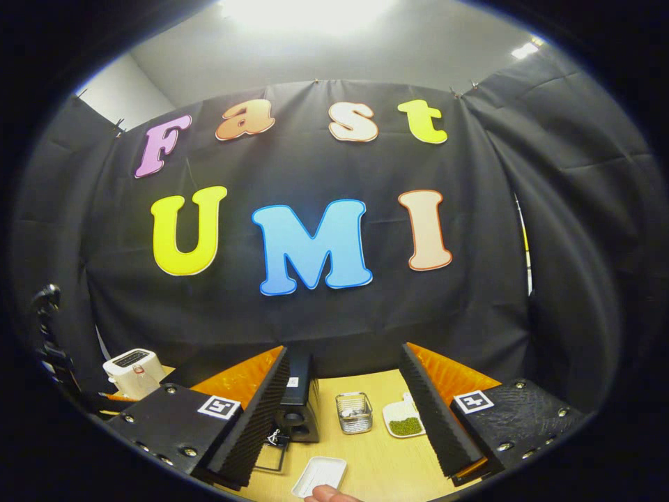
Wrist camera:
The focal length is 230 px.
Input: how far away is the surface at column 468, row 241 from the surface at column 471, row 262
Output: 0.083 meters
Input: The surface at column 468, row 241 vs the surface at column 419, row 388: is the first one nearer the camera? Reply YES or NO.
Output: NO
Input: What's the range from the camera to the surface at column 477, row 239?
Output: 0.656 meters
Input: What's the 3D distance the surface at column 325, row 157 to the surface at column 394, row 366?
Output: 0.796 meters
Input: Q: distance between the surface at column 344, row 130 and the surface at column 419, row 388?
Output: 0.796 meters
